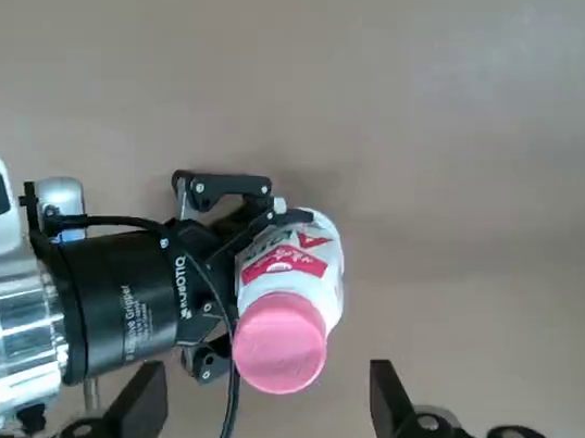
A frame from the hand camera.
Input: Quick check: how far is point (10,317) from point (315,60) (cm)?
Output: 27.8cm
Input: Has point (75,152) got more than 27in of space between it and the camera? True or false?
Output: false
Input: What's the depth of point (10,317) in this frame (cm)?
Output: 17.3cm
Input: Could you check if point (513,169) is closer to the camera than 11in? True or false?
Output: false
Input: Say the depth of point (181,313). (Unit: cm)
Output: 23.1cm
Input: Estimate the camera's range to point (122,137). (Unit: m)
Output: 0.366m
